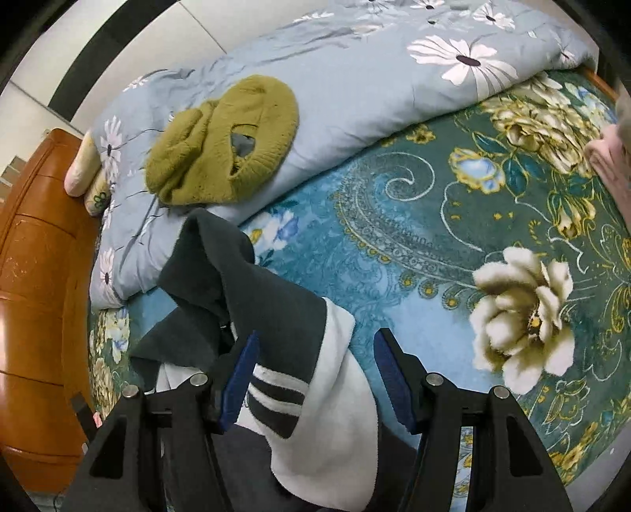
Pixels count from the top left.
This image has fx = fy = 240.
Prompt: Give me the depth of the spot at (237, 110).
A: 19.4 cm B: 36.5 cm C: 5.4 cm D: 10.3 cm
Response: B: 36.5 cm

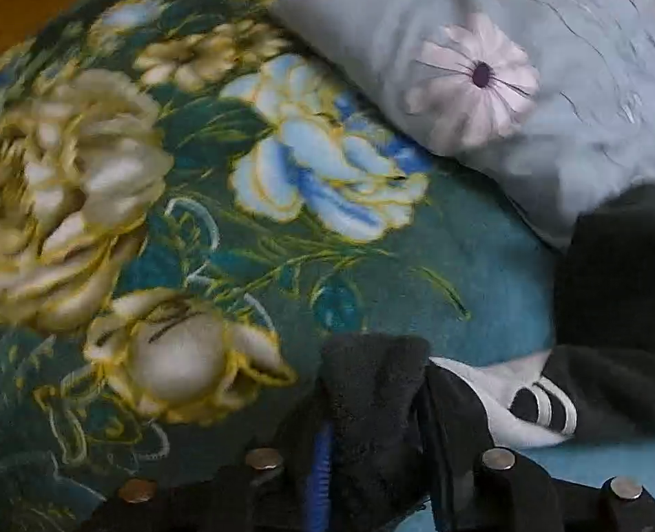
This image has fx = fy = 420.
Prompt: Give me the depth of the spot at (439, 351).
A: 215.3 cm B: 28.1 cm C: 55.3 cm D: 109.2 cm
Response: B: 28.1 cm

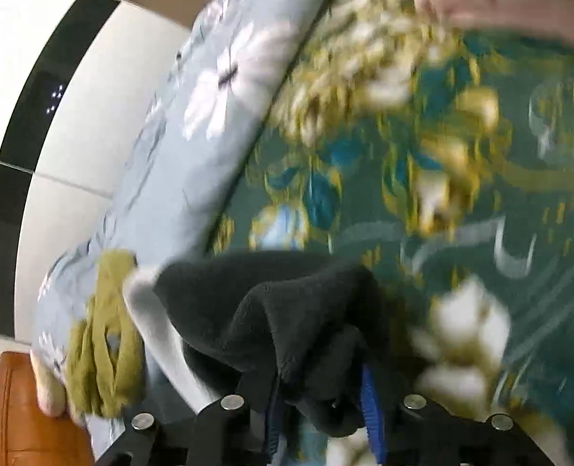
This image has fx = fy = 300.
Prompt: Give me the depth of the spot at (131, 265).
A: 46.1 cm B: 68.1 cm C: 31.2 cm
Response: A: 46.1 cm

